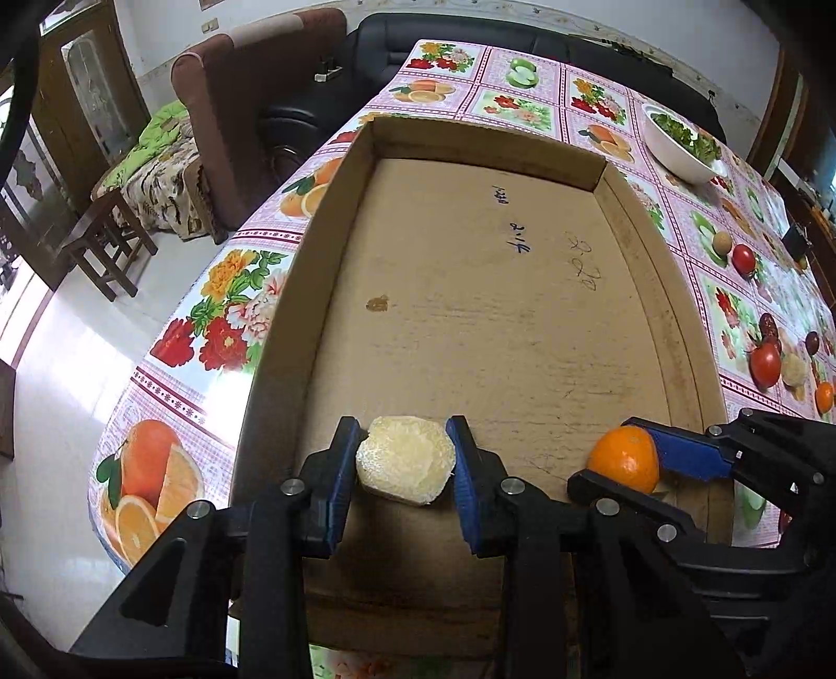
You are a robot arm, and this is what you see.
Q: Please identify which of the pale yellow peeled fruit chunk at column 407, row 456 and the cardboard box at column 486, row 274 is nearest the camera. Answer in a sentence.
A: Out of the pale yellow peeled fruit chunk at column 407, row 456 and the cardboard box at column 486, row 274, closest to the camera is the pale yellow peeled fruit chunk.
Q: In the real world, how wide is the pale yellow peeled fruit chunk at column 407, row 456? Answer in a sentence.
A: To grasp the pale yellow peeled fruit chunk at column 407, row 456, the gripper must open about 3.0 centimeters.
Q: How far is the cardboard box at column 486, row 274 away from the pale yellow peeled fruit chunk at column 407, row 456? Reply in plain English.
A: Straight-line distance, the cardboard box at column 486, row 274 to the pale yellow peeled fruit chunk at column 407, row 456: 11.2 centimeters.
